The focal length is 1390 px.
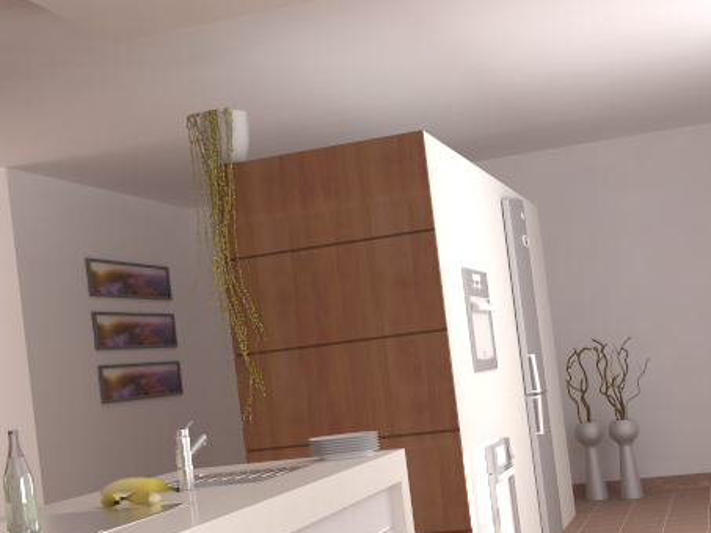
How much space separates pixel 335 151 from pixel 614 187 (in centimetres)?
479

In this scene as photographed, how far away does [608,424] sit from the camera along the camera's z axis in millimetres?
10040

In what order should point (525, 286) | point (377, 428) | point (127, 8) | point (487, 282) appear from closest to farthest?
point (127, 8), point (377, 428), point (487, 282), point (525, 286)

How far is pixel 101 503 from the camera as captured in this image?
12.1 feet

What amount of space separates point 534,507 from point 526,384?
0.65 meters

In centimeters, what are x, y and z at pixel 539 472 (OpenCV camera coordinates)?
(97, 109, 744)

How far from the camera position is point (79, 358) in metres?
8.57

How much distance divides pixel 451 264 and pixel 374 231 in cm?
40

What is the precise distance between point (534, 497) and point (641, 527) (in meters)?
1.07

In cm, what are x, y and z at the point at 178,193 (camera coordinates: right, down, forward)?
(-127, -52, 996)

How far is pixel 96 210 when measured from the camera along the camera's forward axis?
915cm

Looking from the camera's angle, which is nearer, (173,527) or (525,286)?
(173,527)

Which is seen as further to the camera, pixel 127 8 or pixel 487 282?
pixel 487 282

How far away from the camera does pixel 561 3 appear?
19.6 feet

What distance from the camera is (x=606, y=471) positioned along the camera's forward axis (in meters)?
10.0

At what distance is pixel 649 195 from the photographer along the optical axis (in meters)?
10.0

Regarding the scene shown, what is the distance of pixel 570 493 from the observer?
892 centimetres

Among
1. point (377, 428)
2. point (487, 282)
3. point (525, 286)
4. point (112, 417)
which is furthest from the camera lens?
point (112, 417)

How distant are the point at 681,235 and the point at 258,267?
16.3 ft

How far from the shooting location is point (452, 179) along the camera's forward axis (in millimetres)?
6177

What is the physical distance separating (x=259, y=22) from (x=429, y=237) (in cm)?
109

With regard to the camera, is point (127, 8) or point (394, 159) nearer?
point (127, 8)

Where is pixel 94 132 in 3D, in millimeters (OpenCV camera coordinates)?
(-1379, -712, 7325)
